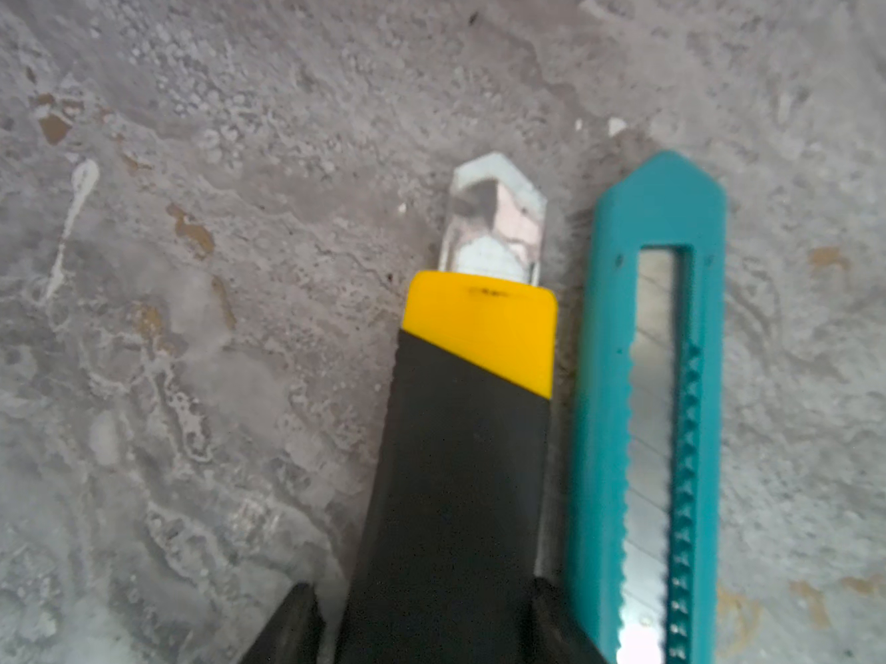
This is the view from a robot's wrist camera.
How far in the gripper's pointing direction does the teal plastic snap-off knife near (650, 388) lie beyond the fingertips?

20 mm

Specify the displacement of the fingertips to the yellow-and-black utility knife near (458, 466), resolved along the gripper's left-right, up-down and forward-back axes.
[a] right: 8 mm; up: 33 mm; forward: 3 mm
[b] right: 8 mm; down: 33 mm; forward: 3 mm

a

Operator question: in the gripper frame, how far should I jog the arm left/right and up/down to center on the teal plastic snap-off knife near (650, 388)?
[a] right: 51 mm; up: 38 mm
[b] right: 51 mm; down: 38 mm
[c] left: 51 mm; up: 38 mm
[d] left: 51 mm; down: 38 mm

a

